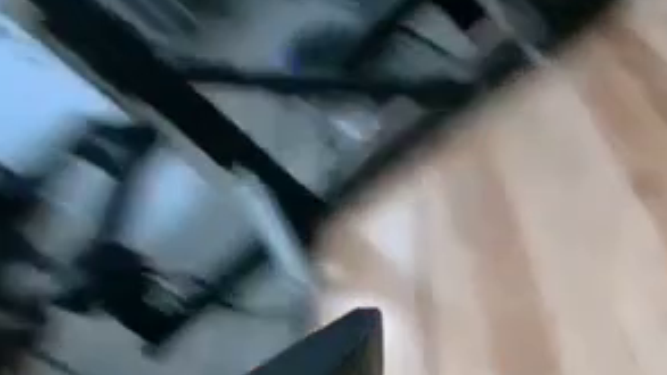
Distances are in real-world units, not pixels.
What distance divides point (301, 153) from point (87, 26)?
26.6 centimetres

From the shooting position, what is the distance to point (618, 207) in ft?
1.562

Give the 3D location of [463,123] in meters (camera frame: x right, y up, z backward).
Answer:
(0.135, 0.066, -0.758)

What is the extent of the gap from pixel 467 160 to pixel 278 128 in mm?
252

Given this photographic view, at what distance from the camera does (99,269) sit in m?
0.914

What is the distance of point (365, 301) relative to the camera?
2.138 feet

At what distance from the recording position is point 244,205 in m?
0.807

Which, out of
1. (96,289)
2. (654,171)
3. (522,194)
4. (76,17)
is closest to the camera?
(654,171)

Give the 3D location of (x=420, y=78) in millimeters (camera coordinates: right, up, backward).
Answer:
(91, 112, -762)

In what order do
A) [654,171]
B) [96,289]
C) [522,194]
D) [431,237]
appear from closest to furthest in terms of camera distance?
[654,171] → [522,194] → [431,237] → [96,289]

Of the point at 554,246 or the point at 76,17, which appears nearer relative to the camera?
the point at 554,246

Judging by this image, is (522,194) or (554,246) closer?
(554,246)

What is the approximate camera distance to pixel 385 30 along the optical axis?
1.126m

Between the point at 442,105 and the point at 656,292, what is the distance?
409 mm

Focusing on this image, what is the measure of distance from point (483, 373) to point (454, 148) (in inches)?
12.31

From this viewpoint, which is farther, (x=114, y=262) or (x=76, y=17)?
(x=114, y=262)

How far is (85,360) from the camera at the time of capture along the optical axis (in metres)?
3.942

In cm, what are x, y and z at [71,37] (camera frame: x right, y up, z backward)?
(-23.4, 13.7, -74.8)

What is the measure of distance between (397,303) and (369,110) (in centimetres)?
35.4

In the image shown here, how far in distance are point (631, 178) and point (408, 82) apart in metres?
0.318

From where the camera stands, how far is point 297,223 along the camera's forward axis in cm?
84.4

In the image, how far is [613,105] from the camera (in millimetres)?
569

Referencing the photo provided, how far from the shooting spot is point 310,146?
35.96 inches
